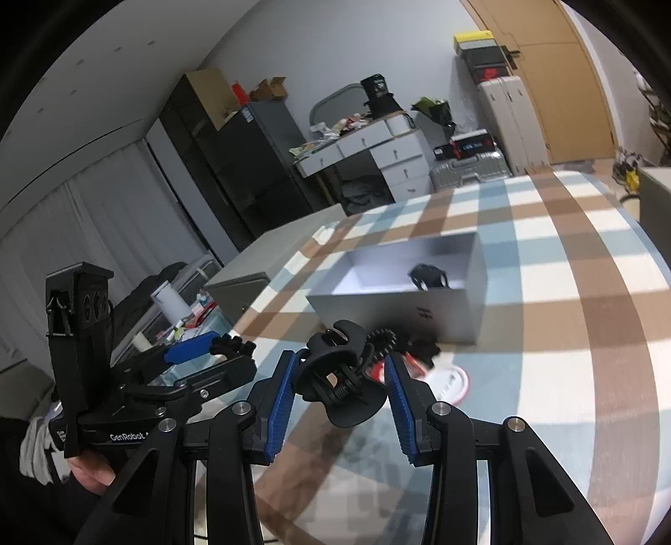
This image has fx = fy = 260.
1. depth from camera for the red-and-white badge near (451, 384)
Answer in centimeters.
18.6cm
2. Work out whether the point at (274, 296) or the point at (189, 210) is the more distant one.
the point at (189, 210)
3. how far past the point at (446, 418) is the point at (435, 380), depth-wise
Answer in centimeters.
12.7cm
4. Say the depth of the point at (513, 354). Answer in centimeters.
17.7cm
